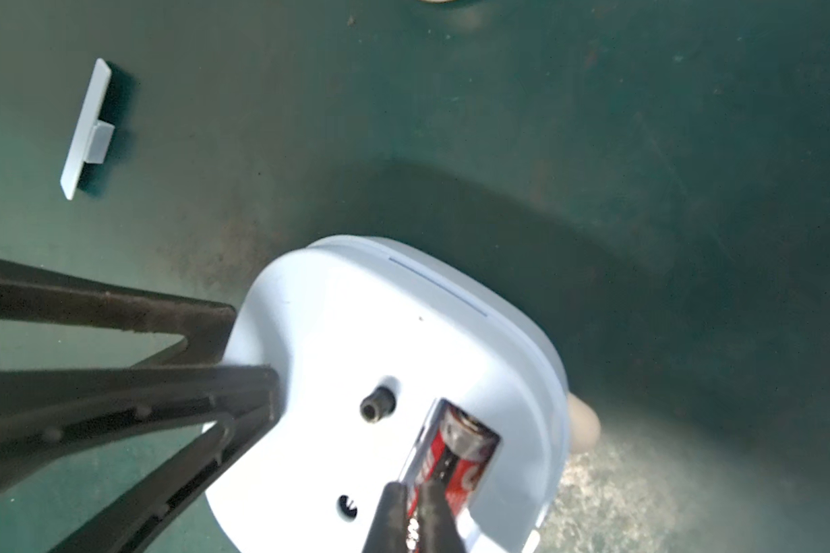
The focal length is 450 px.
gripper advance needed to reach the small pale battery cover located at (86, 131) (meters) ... 0.133
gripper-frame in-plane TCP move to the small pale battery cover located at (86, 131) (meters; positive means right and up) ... [-0.137, 0.045]
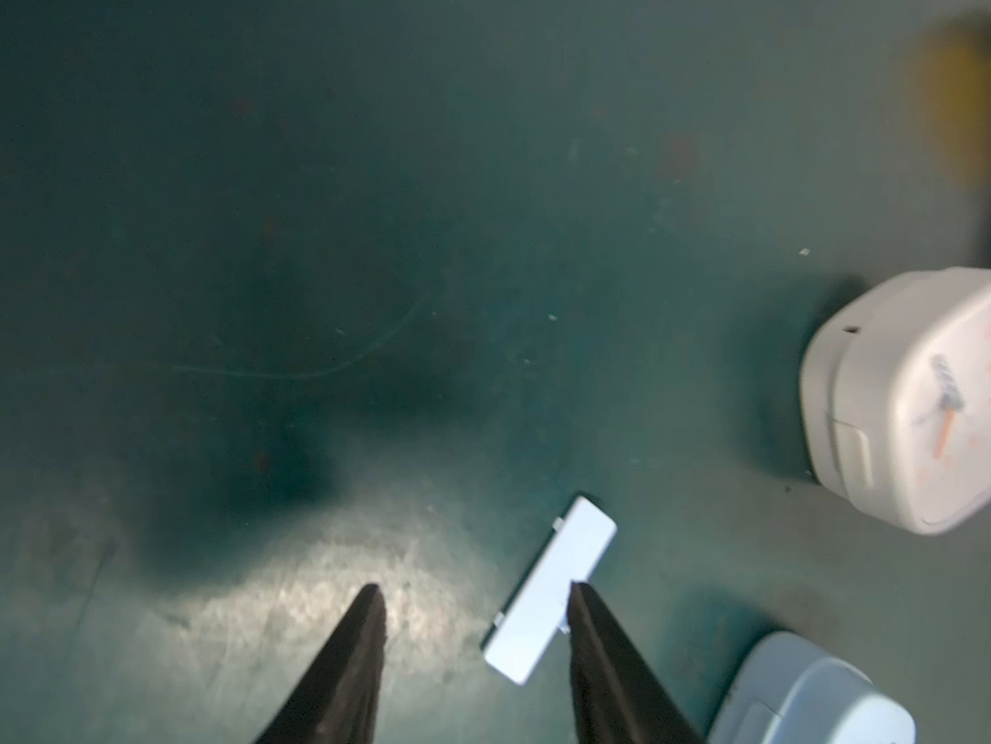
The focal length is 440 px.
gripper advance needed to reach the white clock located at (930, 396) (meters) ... 0.072
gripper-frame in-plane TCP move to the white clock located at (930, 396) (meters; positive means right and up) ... [0.160, 0.009]
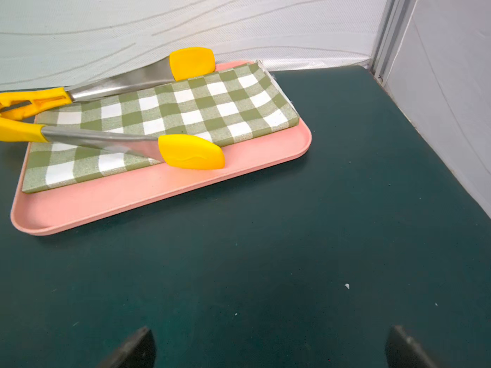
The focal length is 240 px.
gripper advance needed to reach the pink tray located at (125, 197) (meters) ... 0.162
